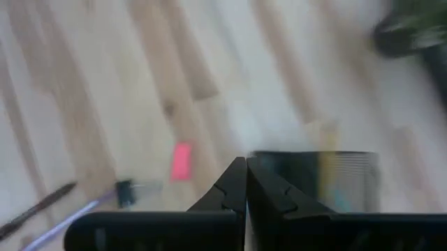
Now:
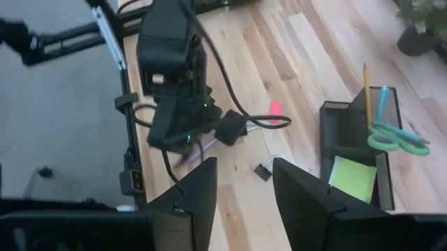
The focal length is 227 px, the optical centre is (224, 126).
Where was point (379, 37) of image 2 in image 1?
[348, 22]
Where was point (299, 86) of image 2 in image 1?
[223, 110]
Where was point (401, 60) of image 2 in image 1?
[373, 64]
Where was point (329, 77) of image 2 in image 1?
[270, 95]
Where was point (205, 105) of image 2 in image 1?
moved
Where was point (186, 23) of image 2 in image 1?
moved
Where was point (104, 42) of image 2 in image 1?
out of view
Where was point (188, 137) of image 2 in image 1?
moved
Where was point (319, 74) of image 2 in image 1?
[255, 89]
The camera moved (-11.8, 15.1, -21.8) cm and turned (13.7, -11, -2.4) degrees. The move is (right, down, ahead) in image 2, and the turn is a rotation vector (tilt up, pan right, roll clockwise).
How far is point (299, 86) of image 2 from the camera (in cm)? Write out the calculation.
Same point in image 1: (223, 110)
Lens distortion: small
With the camera's turn undone = (223, 110) rotated by (-13.7, 11, 2.4) degrees = (267, 166)
Disparity in y = 166 − 86 = 80 px
Pixels from centre = 166 − 126 = 40 px
Depth = (focal length × move down − pixels from centre × move ahead) ÷ disparity = (227 × 15.1 − 40 × (-21.8)) ÷ 80 = (3427.7 − (-872)) ÷ 80 = 4299.7 ÷ 80 = 53.7 cm
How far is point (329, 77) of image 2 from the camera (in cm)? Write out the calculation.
Same point in image 1: (270, 95)
Lens distortion: small
With the camera's turn undone = (270, 95) rotated by (-13.7, 11, 2.4) degrees = (318, 153)
Disparity in y = 153 − 77 = 76 px
Pixels from centre = 153 − 126 = 27 px
Depth = (focal length × move down − pixels from centre × move ahead) ÷ disparity = (227 × 15.1 − 27 × (-21.8)) ÷ 76 = (3427.7 − (-588.6)) ÷ 76 = 4016.3 ÷ 76 = 52.8 cm
